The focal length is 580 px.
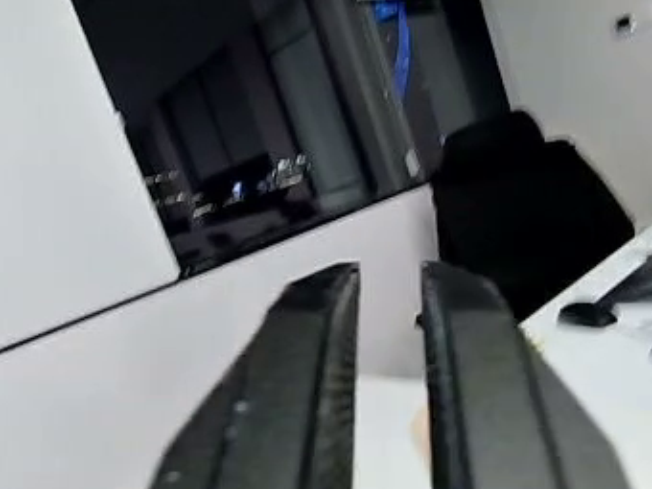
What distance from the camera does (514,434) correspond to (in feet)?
0.194

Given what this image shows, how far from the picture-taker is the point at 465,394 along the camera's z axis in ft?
0.207

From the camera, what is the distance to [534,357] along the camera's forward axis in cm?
6.7

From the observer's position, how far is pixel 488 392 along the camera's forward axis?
6.3 centimetres

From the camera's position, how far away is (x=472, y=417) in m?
0.061

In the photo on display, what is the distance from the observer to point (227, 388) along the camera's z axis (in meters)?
0.071
